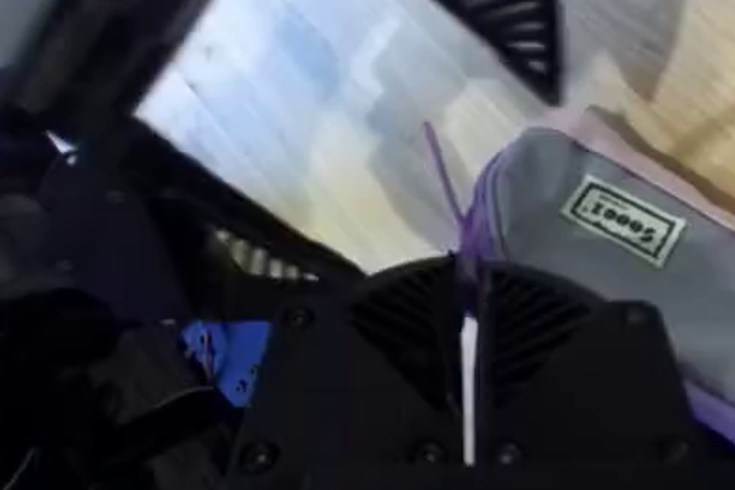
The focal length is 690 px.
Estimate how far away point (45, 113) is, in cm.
17.6
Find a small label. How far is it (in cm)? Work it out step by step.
Location: (623, 220)
Endpoints: (575, 190), (673, 245)
Apparent span = sqrt((673 - 575)**2 + (245 - 190)**2) = 112 px
Real span ~ 3.9 cm
Distance from the camera = focal length * real span / apparent span = 690 * 3.9 / 112 = 24.0 cm
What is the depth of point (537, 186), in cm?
24.9
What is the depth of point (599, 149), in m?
0.262
